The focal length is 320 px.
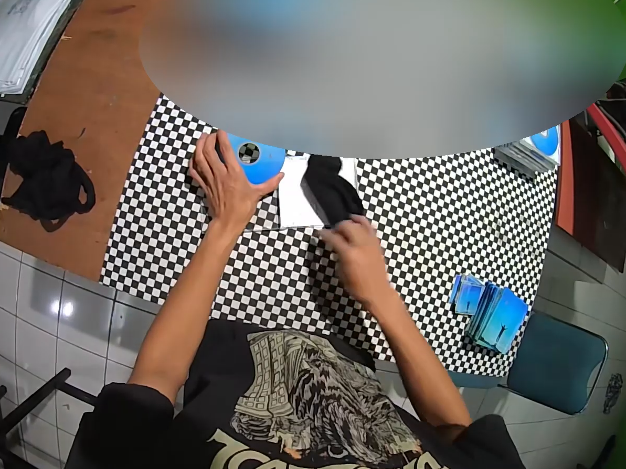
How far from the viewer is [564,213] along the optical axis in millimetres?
760

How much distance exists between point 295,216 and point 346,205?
0.088 meters

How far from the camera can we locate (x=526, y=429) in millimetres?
1557

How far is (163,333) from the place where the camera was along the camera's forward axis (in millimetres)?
352

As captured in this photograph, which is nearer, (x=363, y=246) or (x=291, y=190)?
(x=363, y=246)

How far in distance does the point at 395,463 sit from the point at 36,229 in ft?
2.209

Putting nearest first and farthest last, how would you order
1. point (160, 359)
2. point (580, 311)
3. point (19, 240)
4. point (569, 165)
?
1. point (160, 359)
2. point (19, 240)
3. point (569, 165)
4. point (580, 311)

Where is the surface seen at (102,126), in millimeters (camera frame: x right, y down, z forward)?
(-381, -204, 477)

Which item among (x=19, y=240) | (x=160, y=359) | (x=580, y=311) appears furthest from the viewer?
(x=580, y=311)

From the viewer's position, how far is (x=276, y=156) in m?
0.512

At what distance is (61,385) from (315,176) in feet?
5.013

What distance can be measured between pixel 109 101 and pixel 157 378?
494 mm

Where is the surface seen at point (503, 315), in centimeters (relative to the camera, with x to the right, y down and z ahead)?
(40.4, 16.5, 58.1)

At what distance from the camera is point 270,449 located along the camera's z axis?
0.209 m

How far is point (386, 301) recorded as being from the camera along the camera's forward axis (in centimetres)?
45.2

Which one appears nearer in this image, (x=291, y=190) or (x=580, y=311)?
(x=291, y=190)

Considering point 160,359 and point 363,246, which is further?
point 363,246

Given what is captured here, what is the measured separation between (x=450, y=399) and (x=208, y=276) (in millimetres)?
397

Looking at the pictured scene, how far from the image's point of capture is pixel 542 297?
1.607 meters

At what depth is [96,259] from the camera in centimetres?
47.5

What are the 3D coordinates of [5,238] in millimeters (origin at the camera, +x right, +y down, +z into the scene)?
(-618, -2, 432)

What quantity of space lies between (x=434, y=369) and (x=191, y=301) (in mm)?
356

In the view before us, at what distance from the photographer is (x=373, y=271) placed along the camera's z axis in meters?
0.453
